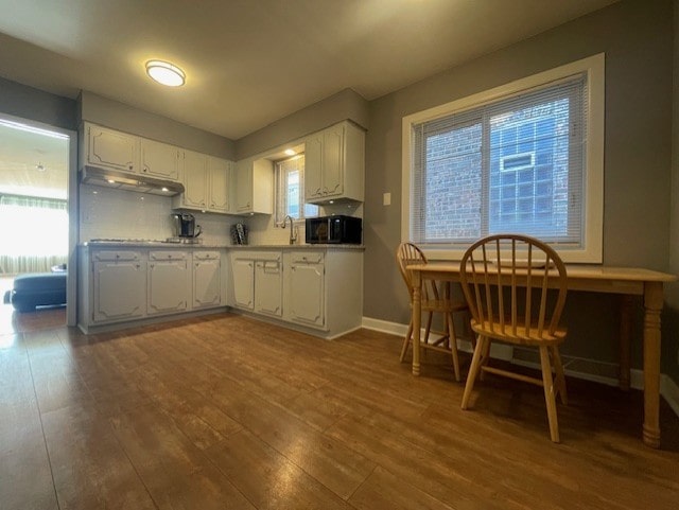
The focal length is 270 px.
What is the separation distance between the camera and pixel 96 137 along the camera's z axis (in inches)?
114

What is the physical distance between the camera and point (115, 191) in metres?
3.33

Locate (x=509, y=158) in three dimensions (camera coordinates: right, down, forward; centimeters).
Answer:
(139, -79, 223)

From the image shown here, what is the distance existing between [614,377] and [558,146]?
64.3 inches

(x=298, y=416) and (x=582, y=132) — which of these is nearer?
(x=298, y=416)

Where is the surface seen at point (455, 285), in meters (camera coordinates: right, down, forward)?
(1.05, 0.28, 2.47)

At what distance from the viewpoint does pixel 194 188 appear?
3695 millimetres

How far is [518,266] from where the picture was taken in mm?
1652

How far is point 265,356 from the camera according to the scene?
219cm

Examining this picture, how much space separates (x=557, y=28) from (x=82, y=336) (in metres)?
4.84

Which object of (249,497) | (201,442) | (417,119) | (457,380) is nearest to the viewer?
(249,497)

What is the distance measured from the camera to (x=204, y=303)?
3506 millimetres

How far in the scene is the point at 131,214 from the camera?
11.3 feet

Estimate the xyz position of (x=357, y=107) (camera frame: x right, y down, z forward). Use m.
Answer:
(0.19, -1.56, 2.89)

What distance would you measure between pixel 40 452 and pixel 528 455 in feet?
6.64

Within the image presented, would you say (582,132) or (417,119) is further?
(417,119)

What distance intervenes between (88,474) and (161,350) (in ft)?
4.61

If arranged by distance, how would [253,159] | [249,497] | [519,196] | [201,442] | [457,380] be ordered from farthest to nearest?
1. [253,159]
2. [519,196]
3. [457,380]
4. [201,442]
5. [249,497]

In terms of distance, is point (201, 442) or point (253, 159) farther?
point (253, 159)

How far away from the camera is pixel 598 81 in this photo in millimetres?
1844

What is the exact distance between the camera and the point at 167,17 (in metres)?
1.94

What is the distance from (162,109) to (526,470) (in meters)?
4.39

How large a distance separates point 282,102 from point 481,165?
2.22 m
